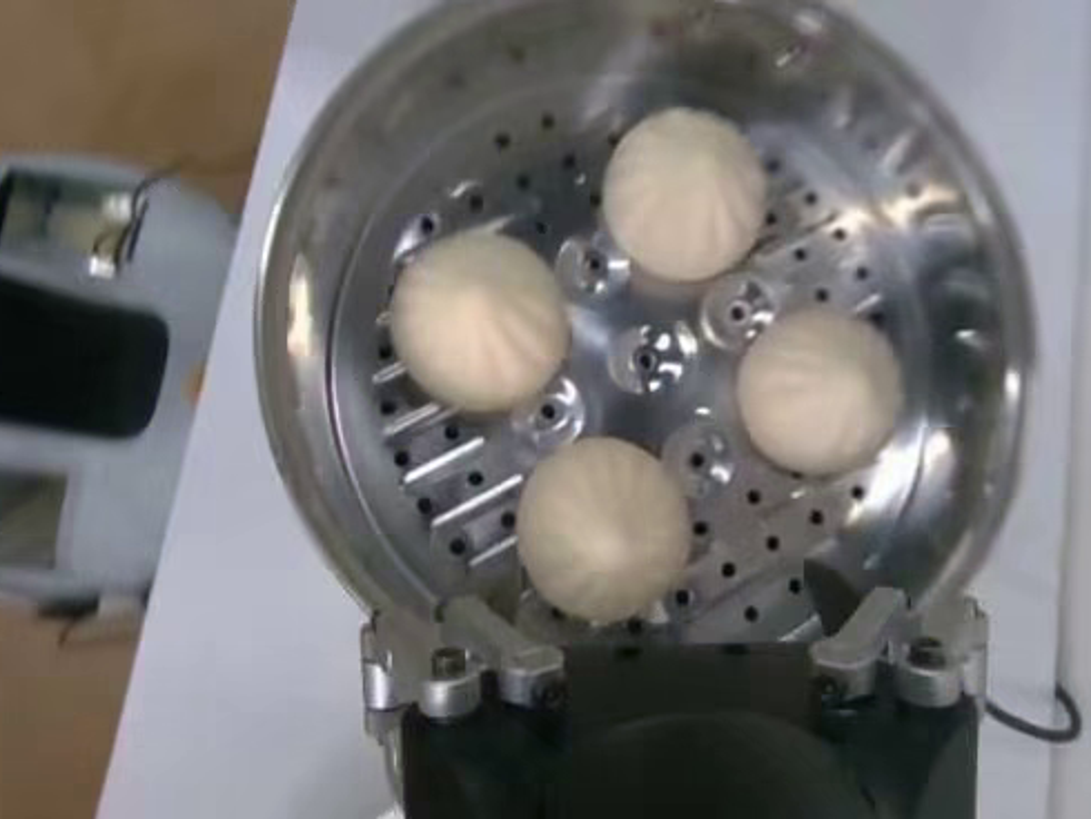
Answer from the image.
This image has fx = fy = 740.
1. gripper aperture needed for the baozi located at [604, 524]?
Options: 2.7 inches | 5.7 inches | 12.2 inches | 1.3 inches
2.7 inches
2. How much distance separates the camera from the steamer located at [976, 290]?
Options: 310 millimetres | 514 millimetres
310 millimetres
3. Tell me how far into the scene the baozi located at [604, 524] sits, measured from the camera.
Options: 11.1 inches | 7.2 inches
11.1 inches
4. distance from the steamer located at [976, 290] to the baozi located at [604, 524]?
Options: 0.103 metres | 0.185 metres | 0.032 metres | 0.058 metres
0.185 metres
